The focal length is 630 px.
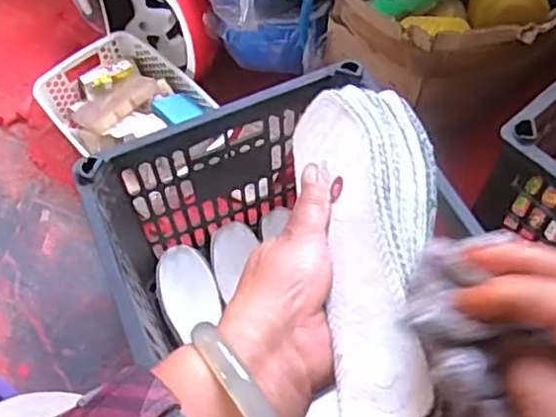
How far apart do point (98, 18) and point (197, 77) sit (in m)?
0.254

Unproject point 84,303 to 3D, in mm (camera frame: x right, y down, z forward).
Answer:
(-272, 134, 881)

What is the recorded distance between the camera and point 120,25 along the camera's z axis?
1.084 m

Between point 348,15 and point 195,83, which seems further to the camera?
point 195,83

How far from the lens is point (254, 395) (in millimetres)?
291

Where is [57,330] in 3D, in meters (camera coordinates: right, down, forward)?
(-0.302, 0.167, 0.861)

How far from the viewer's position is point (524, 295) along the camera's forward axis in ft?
0.764

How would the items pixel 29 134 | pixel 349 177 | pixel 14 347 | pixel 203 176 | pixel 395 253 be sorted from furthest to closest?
1. pixel 29 134
2. pixel 14 347
3. pixel 203 176
4. pixel 349 177
5. pixel 395 253

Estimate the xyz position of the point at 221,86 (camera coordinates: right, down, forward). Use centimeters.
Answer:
(-9.0, -19.4, 100.2)

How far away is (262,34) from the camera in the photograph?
0.927 m

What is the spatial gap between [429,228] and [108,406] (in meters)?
0.178

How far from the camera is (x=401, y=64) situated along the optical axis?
81.9cm

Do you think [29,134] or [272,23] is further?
[29,134]

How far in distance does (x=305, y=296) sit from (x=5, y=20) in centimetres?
110.7

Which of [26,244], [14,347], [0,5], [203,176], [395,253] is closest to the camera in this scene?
[395,253]

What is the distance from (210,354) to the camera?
0.977ft

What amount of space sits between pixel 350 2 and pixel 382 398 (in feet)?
2.077

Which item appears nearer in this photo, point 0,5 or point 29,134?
point 29,134

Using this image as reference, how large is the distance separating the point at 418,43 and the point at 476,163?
267 mm

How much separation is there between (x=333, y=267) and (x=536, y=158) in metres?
0.411

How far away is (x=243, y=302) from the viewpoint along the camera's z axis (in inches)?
12.59

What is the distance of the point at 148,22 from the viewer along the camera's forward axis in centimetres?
109.4

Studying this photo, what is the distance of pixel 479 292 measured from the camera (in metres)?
0.239
